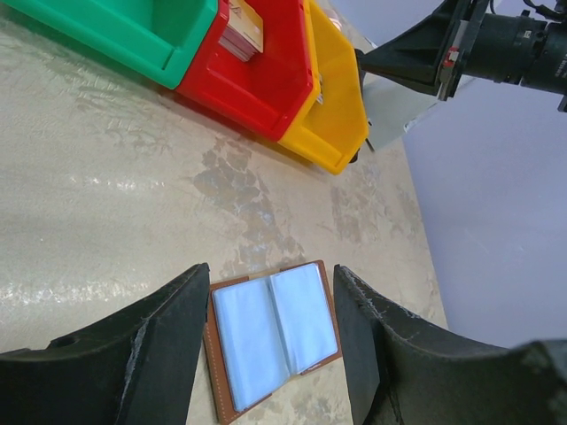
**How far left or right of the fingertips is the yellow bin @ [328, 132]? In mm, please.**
Around 62 millimetres to the right.

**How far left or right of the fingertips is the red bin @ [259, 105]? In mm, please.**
Around 18 millimetres to the left.

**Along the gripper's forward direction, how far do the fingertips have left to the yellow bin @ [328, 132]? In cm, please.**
30.8 centimetres.

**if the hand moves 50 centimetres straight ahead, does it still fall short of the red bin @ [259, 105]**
no

